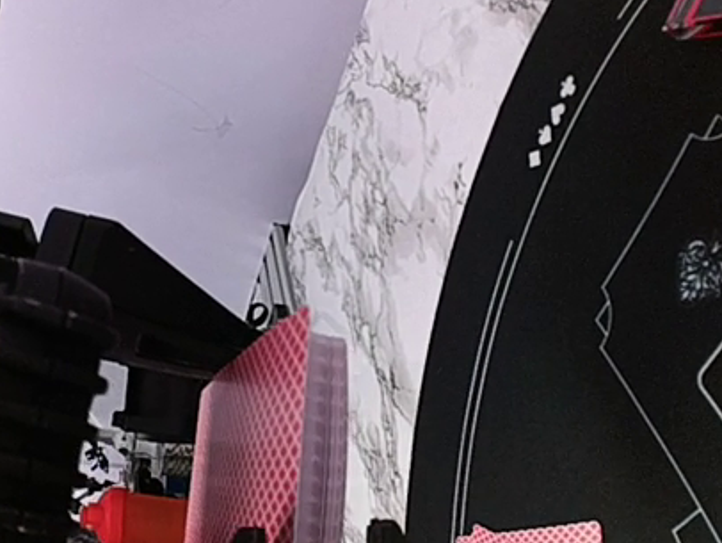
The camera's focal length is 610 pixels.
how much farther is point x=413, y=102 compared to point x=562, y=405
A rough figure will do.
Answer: about 16 centimetres
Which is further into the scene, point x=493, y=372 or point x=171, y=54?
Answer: point x=171, y=54
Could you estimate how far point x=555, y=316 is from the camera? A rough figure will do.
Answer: about 22 centimetres
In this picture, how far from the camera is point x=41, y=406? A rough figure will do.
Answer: about 5 centimetres
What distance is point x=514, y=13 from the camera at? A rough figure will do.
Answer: about 27 centimetres
